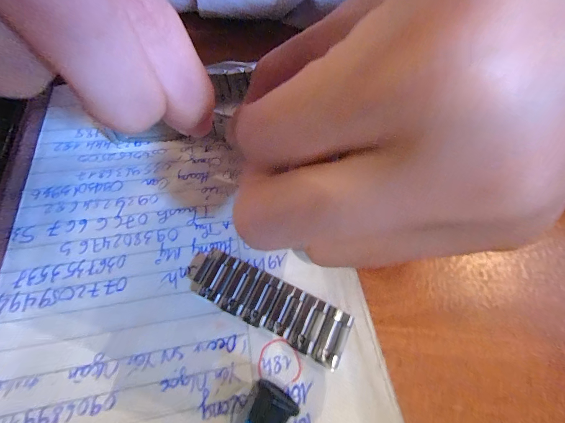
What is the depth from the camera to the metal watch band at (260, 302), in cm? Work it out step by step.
Edges: (192, 259), (344, 345)
Physical span across the view ≈ 5.0 cm
Span in the image = √((344 − 192)² + (345 − 259)²) = 175 px
Focal length ≈ 260 px
Depth = focal length × physical span / span in the image = 260 × 5.0 / 175 = 7.4 cm
